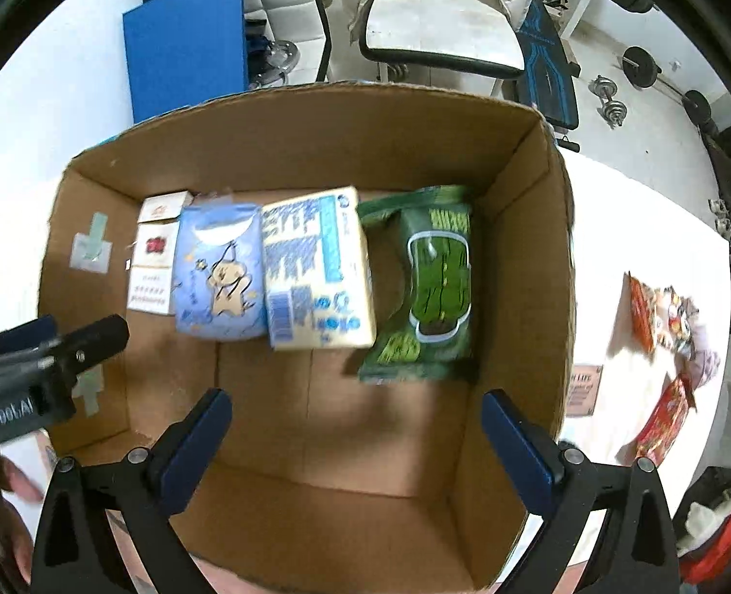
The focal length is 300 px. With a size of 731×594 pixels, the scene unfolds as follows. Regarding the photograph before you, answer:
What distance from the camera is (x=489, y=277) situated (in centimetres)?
18.5

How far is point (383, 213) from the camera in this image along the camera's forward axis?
0.518ft

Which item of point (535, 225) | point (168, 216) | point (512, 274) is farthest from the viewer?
point (168, 216)

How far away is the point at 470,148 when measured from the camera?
141 mm

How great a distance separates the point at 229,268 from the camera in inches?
7.16

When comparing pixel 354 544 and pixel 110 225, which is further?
pixel 110 225

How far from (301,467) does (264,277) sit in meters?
0.150

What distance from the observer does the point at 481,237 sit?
199 millimetres

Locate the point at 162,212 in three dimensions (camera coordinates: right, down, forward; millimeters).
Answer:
(-169, -73, 201)

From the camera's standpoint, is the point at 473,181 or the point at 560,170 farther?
the point at 473,181

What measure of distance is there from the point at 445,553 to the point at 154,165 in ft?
1.052

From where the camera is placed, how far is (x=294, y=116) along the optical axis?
12.6cm

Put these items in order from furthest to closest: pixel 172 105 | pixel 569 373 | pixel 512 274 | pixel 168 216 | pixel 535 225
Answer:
pixel 172 105 → pixel 168 216 → pixel 512 274 → pixel 535 225 → pixel 569 373

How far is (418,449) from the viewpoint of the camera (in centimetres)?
19.9

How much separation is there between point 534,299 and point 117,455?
1.079ft

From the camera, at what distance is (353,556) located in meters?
0.126

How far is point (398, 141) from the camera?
0.144 meters

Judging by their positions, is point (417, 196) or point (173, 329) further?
point (173, 329)

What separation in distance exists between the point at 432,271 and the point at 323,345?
71 mm

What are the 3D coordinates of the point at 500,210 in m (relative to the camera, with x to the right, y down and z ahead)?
(0.084, -0.054, 0.167)

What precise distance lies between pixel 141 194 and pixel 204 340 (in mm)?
149

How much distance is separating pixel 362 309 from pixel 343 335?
17mm

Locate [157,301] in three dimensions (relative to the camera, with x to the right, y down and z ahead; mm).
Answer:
(-171, 2, 203)
